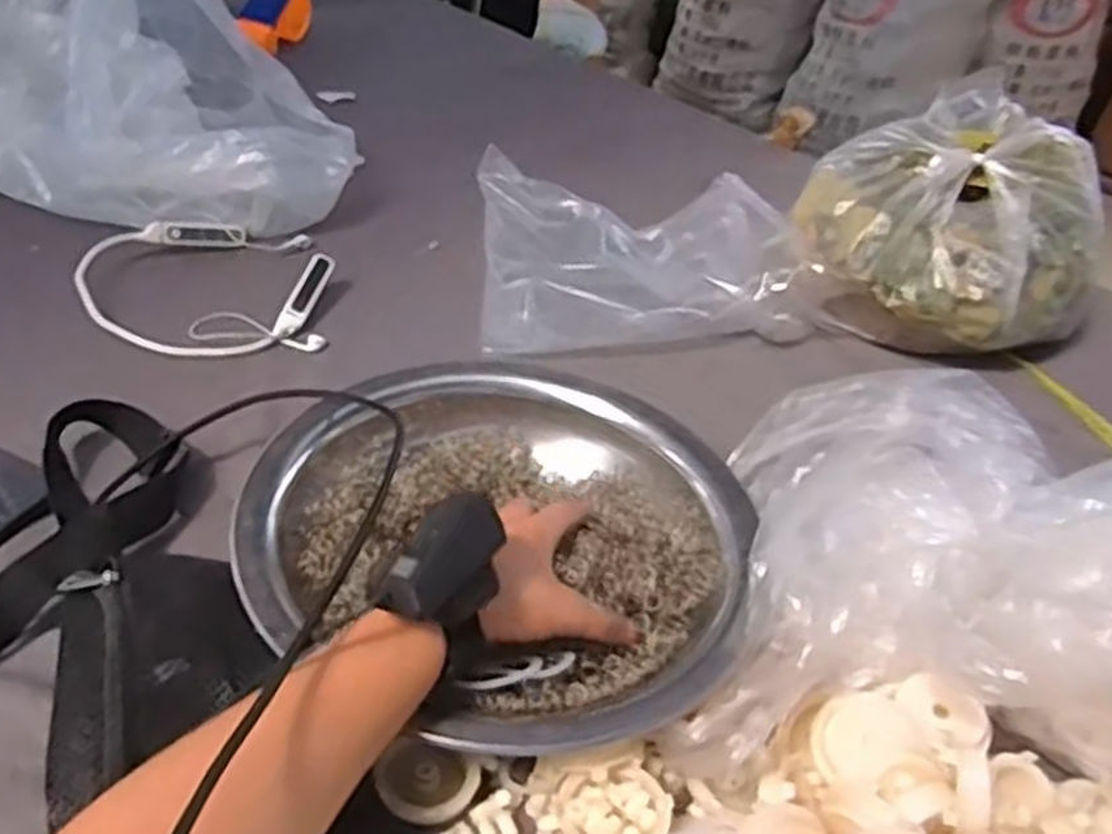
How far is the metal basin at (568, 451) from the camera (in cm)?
56.9
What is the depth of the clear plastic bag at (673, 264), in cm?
88.1
